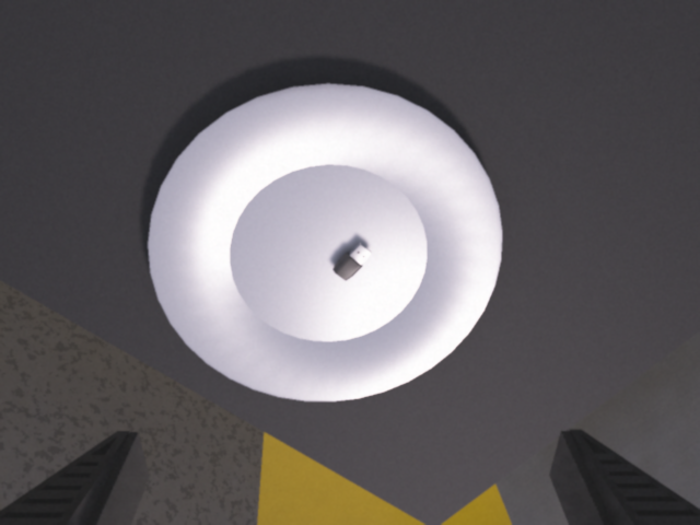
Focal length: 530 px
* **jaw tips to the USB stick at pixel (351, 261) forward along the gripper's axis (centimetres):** 25.4
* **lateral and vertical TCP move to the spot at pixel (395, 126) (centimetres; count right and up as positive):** [3.1, 1.0]
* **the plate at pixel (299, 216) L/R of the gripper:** left
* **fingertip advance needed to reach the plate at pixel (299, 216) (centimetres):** 26.2
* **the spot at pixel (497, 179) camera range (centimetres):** 38.9
